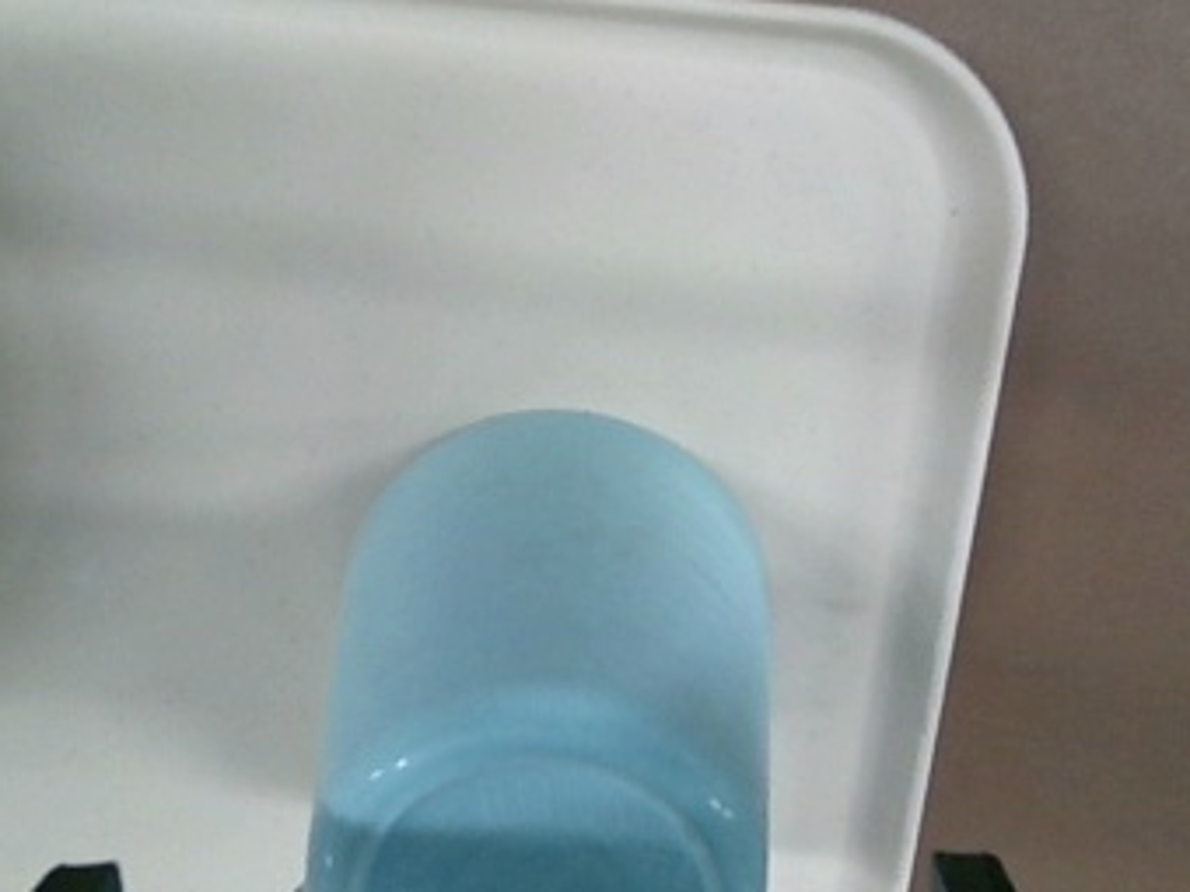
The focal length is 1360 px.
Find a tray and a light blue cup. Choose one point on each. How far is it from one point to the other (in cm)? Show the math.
Tray: pixel (145, 236), depth ≈ 21.9 cm
Light blue cup: pixel (533, 865), depth ≈ 15.3 cm
Offset across the image ≈ 10.3 cm
Depth offset = 21.9 - 15.3 = 6.6 cm
Straight-line distance = sqrt(offset across the image^2 + depth offset^2) = sqrt(10.3^2 + 6.6^2) = 12.2 cm
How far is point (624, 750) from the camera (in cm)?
15.4
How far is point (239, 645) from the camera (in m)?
0.240
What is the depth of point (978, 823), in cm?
25.7
